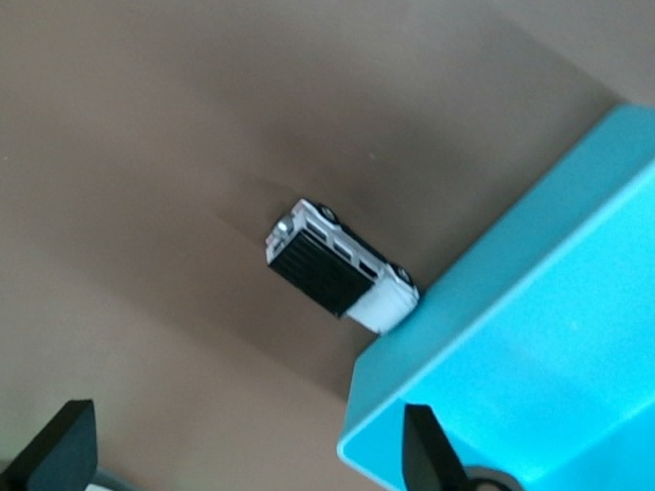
**Quick one: is the white jeep toy under 10 cm wide?
[1] No
[2] Yes**
2

**Between the white jeep toy at x=340, y=265 and the cyan bin at x=582, y=346, what's the distance?
[1] 37 cm
[2] 23 cm**
2

**Please, the length of the white jeep toy?
[1] 13 cm
[2] 7 cm
[3] 4 cm**
1

